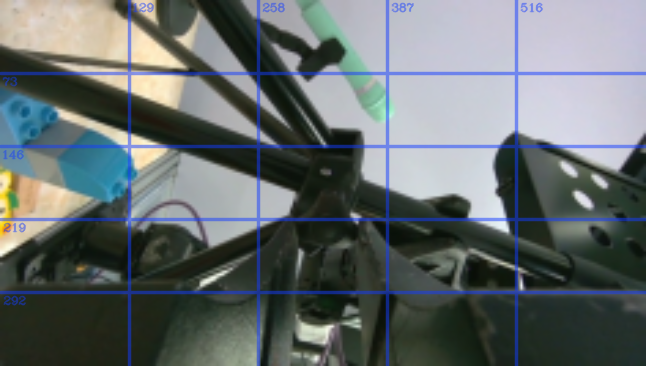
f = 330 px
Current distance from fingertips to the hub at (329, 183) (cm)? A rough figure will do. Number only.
2
